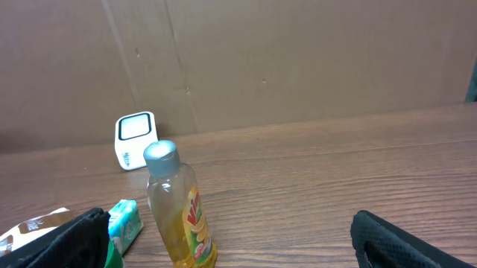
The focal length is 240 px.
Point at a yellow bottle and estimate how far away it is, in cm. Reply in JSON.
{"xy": [174, 202], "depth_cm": 23.1}
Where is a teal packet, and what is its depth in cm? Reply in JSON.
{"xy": [124, 226], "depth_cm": 32.0}
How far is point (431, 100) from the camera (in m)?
0.580
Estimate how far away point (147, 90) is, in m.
0.623
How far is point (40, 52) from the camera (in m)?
0.601
